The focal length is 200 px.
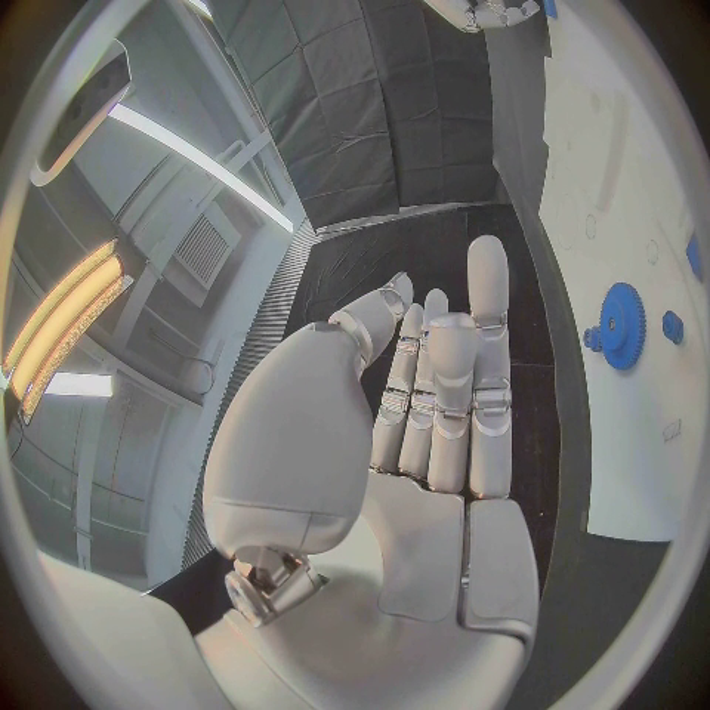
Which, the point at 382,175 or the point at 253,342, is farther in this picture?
the point at 253,342

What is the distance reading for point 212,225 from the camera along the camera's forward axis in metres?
1.446

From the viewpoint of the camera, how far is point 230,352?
4.216 ft

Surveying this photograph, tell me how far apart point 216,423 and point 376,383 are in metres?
1.044

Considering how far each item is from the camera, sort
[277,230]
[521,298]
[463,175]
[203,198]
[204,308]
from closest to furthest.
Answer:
[521,298], [463,175], [203,198], [204,308], [277,230]

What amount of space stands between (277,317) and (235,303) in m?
0.598

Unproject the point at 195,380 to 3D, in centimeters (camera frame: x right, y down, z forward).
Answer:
(-131.7, 15.7, 131.0)

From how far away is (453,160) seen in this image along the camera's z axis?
2.693 feet

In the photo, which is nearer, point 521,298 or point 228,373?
point 521,298

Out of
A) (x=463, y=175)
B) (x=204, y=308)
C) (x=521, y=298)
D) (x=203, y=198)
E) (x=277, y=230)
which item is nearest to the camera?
(x=521, y=298)

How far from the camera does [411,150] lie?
851mm

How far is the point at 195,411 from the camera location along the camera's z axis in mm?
1177

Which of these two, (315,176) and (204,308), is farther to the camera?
(204,308)

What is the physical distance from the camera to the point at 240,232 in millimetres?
1787

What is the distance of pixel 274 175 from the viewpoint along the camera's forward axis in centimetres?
217.8

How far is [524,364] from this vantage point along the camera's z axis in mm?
609

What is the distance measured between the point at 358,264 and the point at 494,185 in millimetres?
901

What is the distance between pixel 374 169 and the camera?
3.236 ft

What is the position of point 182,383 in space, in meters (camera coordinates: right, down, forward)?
(-1.462, 0.181, 1.286)

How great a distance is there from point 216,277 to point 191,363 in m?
0.686

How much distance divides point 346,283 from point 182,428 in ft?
4.869

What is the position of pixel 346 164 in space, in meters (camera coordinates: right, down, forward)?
(-0.070, -0.925, 1.000)

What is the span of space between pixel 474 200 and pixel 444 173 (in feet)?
0.742
